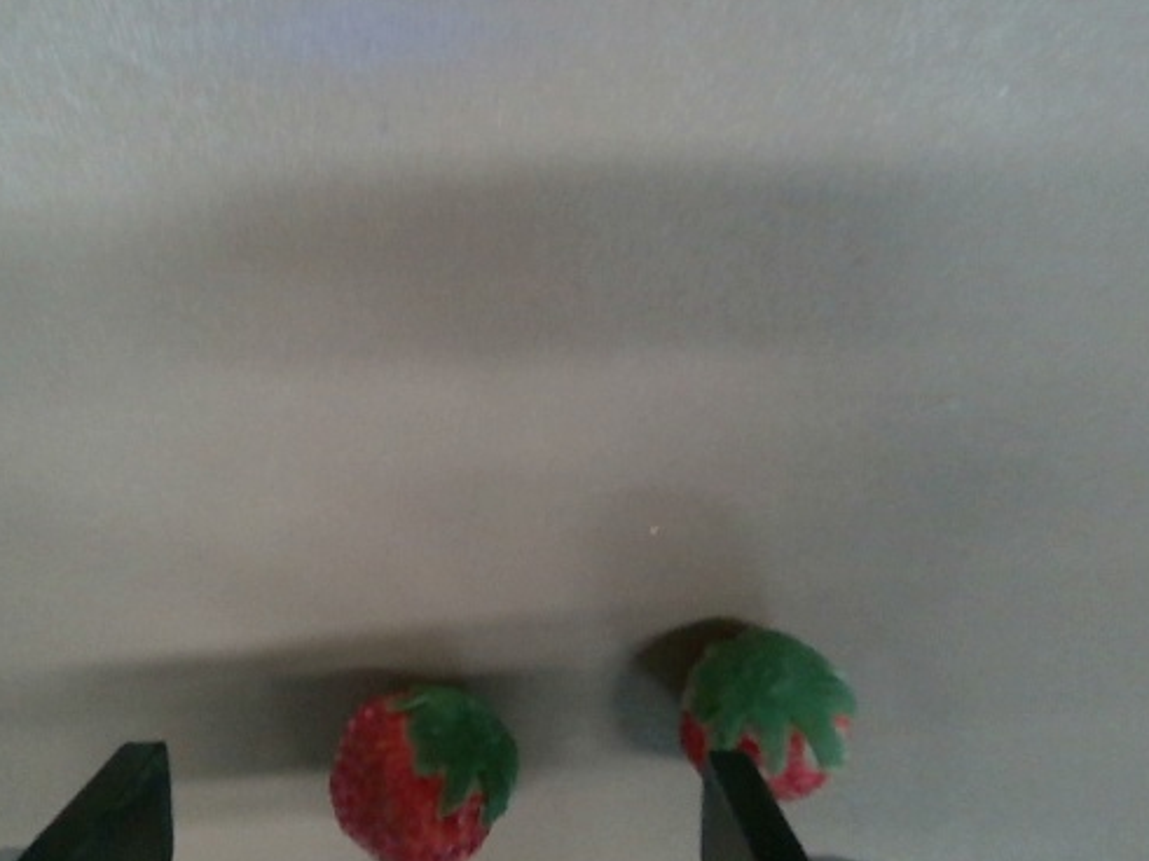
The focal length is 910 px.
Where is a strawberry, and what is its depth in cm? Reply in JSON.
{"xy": [429, 759], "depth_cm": 15.5}
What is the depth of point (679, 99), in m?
0.15
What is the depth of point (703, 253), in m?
0.16
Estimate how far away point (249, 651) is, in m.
0.17
